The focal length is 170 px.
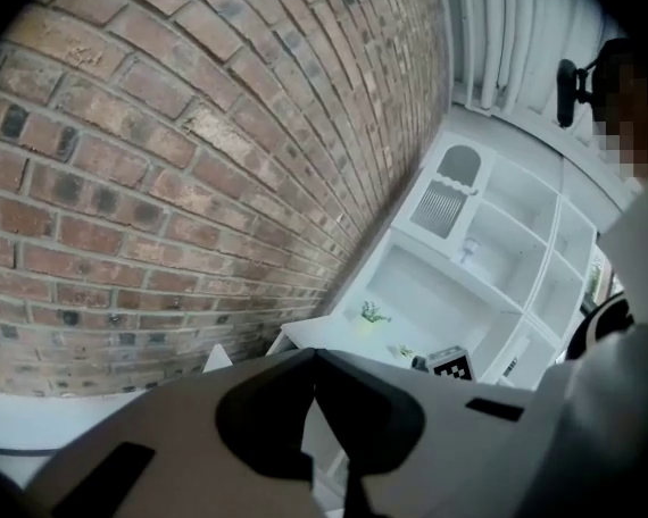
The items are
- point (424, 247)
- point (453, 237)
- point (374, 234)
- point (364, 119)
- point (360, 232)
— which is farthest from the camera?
point (374, 234)

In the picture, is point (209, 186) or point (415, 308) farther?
point (415, 308)

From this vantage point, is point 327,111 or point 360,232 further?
point 360,232

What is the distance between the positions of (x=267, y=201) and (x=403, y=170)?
859 millimetres

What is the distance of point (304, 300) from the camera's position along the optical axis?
0.798 m

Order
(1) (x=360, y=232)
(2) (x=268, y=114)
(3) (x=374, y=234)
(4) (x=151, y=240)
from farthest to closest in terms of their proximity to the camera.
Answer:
(3) (x=374, y=234) → (1) (x=360, y=232) → (2) (x=268, y=114) → (4) (x=151, y=240)

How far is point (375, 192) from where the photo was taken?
0.767 meters

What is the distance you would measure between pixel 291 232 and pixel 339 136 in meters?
0.301

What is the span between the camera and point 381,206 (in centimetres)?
90.6

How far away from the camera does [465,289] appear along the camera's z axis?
789 mm

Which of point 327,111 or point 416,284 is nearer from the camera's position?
point 327,111

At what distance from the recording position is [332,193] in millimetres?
539

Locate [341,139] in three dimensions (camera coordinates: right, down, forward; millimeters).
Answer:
(53, -337, 432)

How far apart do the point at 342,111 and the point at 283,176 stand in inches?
9.63

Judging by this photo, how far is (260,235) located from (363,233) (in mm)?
623

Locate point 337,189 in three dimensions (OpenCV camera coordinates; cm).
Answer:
(4.4, -22.7, 54.0)

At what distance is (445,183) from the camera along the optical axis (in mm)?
680

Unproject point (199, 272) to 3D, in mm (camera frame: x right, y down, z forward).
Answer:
(-271, 26, 321)

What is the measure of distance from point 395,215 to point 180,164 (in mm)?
1095

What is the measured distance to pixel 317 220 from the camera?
0.556 metres

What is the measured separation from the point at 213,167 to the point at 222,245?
0.164 metres

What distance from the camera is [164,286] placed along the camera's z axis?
26.6 cm

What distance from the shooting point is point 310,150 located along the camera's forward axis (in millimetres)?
381
